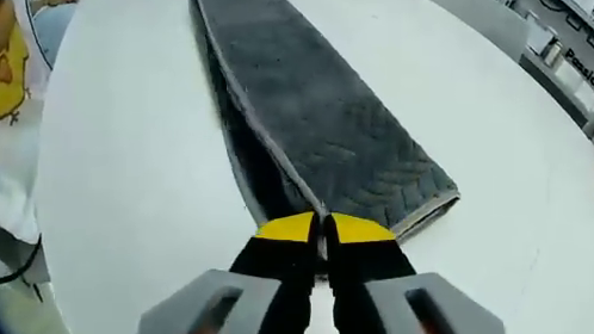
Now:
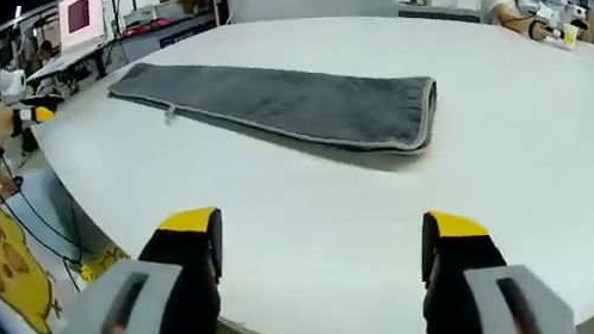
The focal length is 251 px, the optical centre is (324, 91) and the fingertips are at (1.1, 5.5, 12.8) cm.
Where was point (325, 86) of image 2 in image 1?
[336, 91]
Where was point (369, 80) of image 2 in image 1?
[391, 124]
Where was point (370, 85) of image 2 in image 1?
[384, 130]
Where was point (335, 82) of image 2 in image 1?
[352, 96]
